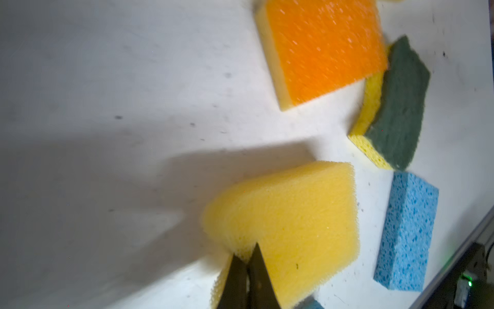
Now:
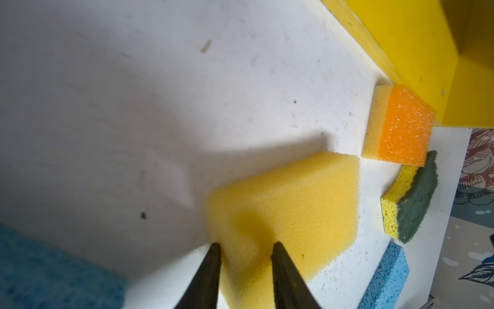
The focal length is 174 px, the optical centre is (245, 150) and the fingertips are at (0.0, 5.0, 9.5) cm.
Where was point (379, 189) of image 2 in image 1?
[340, 127]
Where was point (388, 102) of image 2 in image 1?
[271, 28]
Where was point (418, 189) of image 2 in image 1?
[391, 100]
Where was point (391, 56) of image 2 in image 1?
out of view
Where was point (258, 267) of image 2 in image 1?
out of view
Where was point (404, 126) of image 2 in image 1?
[314, 43]
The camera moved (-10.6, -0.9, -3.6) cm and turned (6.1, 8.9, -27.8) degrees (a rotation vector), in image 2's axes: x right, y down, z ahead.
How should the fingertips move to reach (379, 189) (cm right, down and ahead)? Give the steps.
Match in image 1: (340, 127)
Lens distortion: small
Without the rotation = (340, 127) rotated by (-6.1, -8.9, 27.8) degrees = (304, 184)
Parallax in x = 304 - 379 = -75 px
Pixels from centre = 304 - 245 = 59 px
Depth = (focal length × move right - pixels from centre × move ahead) / parallax = (174 × (-10.6) - 59 × (-3.6)) / (-75) = (-1844.4 - (-212.4)) / (-75) = -1632 / (-75) = 21.8 cm
Right of the camera ≈ 16.9 cm
Down from the camera ≈ 4.6 cm
From the fingertips = (right, down, depth) - fingertips = (16.9, 4.6, 21.8) - (0.0, 5.0, 9.5) = (16.9, -0.4, 12.3) cm
Between the fingers? no
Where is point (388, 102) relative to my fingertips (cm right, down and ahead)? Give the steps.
Match in image 1: (271, 28)
Lens distortion: small
Without the rotation = (271, 28) rotated by (-6.1, -8.9, 27.8) degrees = (289, 74)
Parallax in x = 289 - 388 = -99 px
Pixels from centre = 289 - 245 = 44 px
Depth = (focal length × move right - pixels from centre × move ahead) / parallax = (174 × (-10.6) - 44 × (-3.6)) / (-99) = (-1844.4 - (-158.4)) / (-99) = -1686 / (-99) = 17.0 cm
Right of the camera ≈ 14.0 cm
Down from the camera ≈ -4.5 cm
From the fingertips = (right, down, depth) - fingertips = (14.0, -4.5, 17.0) - (0.0, 5.0, 9.5) = (14.0, -9.5, 7.5) cm
Between the fingers? no
